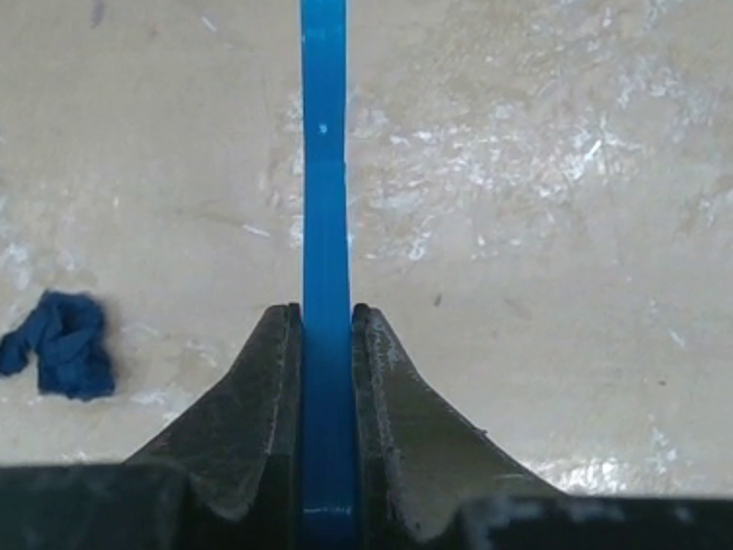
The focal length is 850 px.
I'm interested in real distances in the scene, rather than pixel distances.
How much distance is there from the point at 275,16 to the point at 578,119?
147mm

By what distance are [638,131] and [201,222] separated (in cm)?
20.4

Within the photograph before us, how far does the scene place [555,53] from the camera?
0.384m

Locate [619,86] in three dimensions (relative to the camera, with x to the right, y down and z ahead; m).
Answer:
(0.115, -0.086, 0.384)

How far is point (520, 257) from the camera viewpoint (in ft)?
1.271

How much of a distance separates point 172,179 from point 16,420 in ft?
0.440

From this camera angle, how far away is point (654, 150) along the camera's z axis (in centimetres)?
38.5

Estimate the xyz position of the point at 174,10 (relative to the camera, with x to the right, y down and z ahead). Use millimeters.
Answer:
(-90, -124, 385)

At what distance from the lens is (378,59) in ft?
1.263

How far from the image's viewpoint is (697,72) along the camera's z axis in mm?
384

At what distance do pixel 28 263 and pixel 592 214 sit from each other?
0.262 m

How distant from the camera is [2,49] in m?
0.386

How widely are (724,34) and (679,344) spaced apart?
14.3cm

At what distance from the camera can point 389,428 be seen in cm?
9.3

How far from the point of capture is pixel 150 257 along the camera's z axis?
0.389 metres

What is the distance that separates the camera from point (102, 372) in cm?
37.8

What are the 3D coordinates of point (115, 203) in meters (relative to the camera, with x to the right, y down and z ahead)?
(-0.117, -0.034, 0.388)

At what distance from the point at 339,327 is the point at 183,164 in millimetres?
279
